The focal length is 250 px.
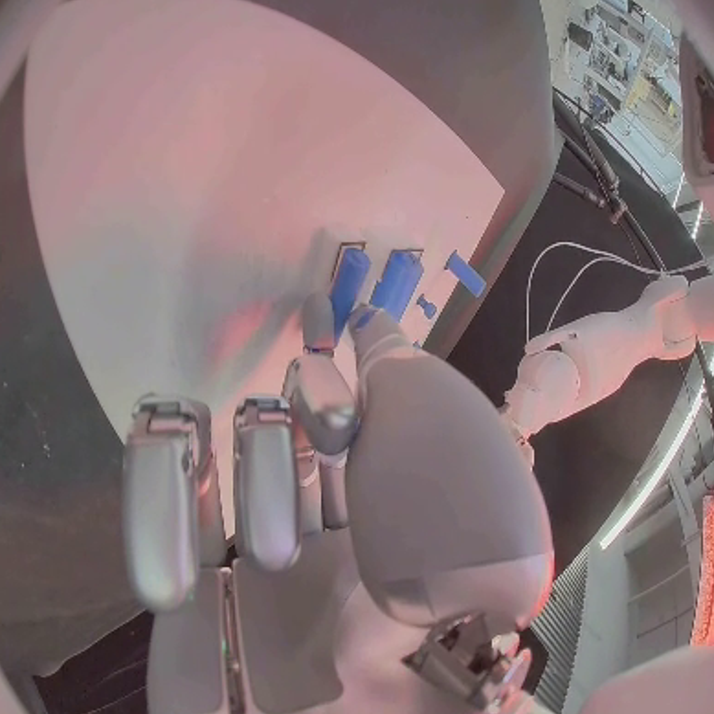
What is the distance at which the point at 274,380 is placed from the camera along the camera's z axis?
16.1cm

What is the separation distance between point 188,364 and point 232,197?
0.210 feet

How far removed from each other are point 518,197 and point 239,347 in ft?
1.482

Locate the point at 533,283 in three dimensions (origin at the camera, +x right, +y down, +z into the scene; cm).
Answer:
(48.8, -17.2, 57.7)

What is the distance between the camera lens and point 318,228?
115mm

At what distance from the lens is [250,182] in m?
0.079

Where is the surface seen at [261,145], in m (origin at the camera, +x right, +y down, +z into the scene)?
(-0.034, -0.061, 0.074)

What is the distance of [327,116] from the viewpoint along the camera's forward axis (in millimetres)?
83

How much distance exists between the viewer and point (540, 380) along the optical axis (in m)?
0.304

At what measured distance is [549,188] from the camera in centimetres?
50.0

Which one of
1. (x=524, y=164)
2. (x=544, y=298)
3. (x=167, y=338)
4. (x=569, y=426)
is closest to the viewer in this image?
(x=167, y=338)

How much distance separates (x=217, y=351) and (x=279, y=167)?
7.4cm

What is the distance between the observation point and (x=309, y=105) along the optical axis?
0.076 metres

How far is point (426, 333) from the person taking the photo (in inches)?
14.01

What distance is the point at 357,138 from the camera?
0.099m

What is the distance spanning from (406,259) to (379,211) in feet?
0.092

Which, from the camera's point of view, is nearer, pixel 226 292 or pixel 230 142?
pixel 230 142

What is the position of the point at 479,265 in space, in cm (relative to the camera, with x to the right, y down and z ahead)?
(20.7, -12.8, 38.1)

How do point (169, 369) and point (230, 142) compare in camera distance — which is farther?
point (169, 369)

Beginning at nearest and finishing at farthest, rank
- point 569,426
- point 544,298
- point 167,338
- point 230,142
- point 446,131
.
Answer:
point 230,142, point 167,338, point 446,131, point 544,298, point 569,426

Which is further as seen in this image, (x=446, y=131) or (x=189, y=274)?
(x=446, y=131)

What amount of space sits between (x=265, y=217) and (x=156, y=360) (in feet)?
0.219

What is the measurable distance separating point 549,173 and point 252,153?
672 millimetres
